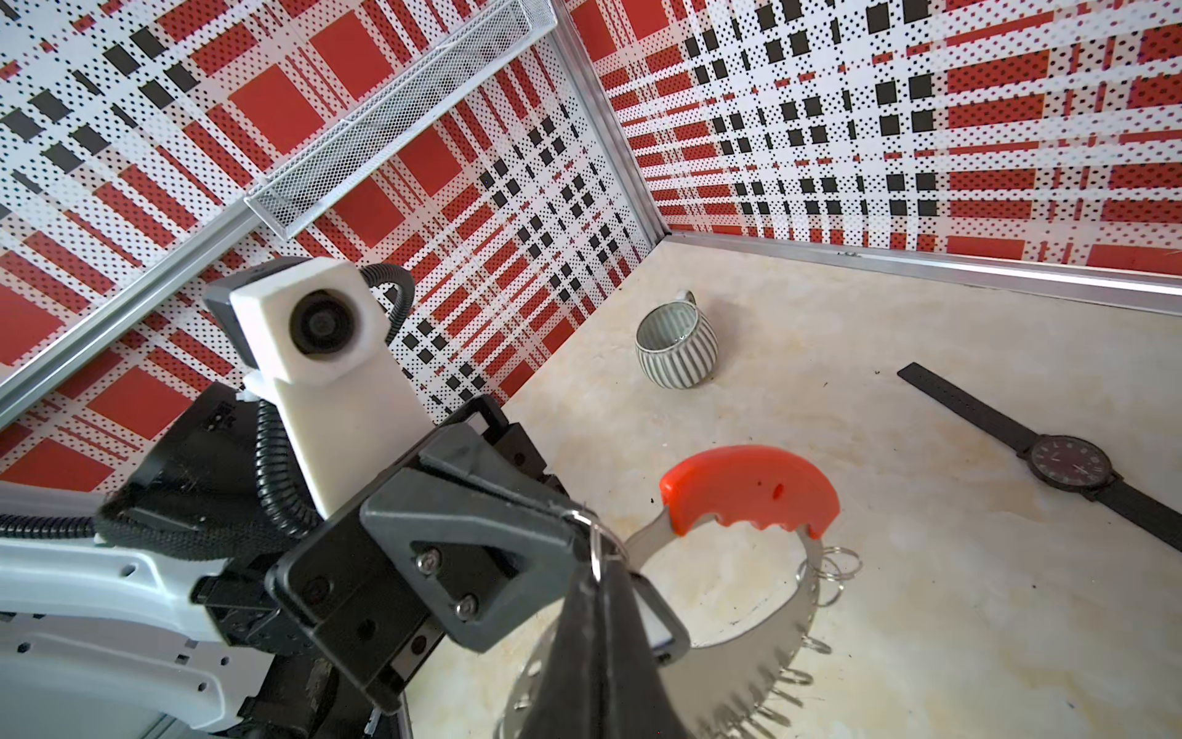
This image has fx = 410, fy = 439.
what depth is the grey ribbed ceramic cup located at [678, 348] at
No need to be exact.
Approx. 49 cm

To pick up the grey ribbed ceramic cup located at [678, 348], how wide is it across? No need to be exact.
Approx. 10 cm

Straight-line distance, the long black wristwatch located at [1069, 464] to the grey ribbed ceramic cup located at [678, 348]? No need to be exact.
Approx. 32 cm

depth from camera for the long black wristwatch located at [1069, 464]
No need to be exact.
Approx. 30 cm

